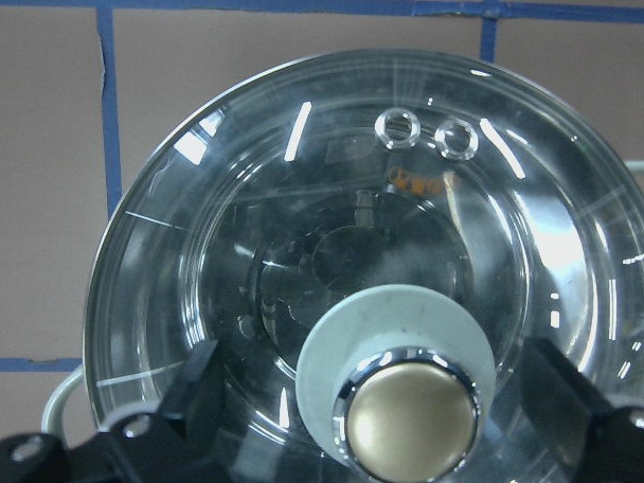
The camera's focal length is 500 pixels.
more distant of the surface at (179, 404) / the surface at (619, 50): The surface at (619, 50)
further back: the surface at (426, 326) or the surface at (630, 103): The surface at (630, 103)
camera-to-surface at (100, 214) distance: 32.8 cm
depth at the surface at (20, 321): 34.0 cm
measured distance the surface at (574, 372) to the surface at (619, 50): 27.9 cm
the surface at (574, 372) depth value: 12.1 cm
measured distance the surface at (426, 326) to the surface at (630, 103): 26.3 cm
